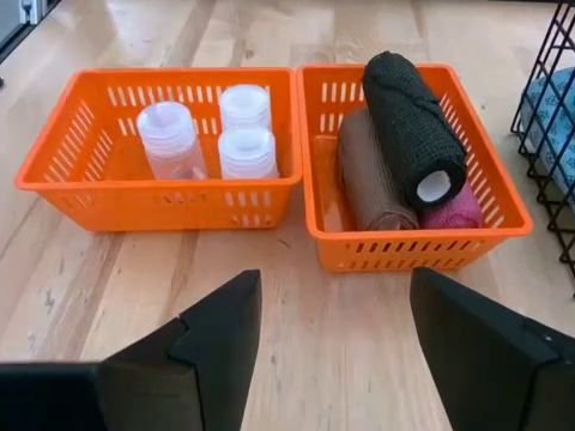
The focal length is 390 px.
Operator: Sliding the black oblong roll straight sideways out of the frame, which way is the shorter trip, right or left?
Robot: right
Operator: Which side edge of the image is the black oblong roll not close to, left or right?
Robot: left
